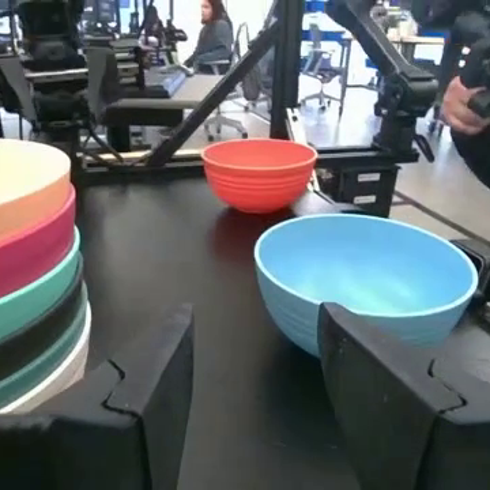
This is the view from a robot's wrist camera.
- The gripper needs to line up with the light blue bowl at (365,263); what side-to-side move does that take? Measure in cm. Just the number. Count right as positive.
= 11.3
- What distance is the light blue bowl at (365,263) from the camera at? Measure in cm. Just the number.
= 37.1
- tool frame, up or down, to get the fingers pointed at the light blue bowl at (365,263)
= down
